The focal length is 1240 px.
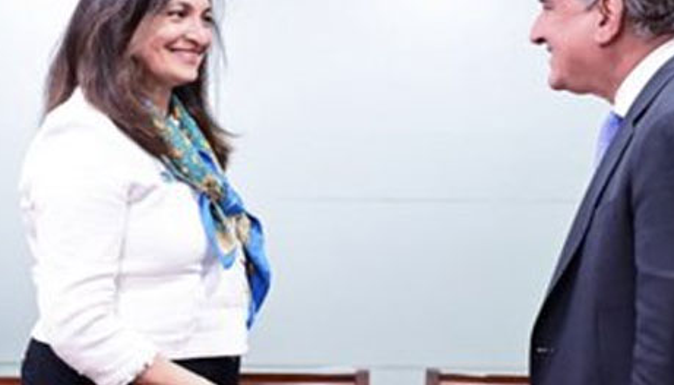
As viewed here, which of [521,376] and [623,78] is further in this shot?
[521,376]

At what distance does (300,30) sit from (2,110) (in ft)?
2.79

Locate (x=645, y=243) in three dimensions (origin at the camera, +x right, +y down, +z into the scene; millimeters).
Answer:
(341, 57, 1365)

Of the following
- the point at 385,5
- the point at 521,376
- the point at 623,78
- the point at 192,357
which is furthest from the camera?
the point at 385,5

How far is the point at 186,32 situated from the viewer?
1.92 meters

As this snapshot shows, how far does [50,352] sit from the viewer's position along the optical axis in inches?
72.2

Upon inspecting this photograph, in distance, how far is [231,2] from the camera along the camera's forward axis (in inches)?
133

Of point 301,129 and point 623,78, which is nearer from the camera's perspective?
point 623,78

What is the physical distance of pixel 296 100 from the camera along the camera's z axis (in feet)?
11.1

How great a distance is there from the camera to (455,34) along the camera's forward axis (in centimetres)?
333

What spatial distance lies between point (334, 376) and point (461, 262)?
0.91 metres

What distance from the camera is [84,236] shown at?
1.74m

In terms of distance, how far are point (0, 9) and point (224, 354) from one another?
183 cm

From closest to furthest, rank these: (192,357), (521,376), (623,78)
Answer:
(623,78) < (192,357) < (521,376)

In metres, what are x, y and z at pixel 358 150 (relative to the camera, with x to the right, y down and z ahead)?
(0.06, -0.11, 3.36)

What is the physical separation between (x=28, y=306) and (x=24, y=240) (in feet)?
0.60

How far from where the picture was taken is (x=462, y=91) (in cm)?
333

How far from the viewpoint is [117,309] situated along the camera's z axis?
1809 mm

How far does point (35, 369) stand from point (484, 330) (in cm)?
173

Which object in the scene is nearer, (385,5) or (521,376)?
(521,376)

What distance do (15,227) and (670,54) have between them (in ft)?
7.70

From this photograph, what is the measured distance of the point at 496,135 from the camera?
332 centimetres

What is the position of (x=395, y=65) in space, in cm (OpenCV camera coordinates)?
(16, -34, 335)
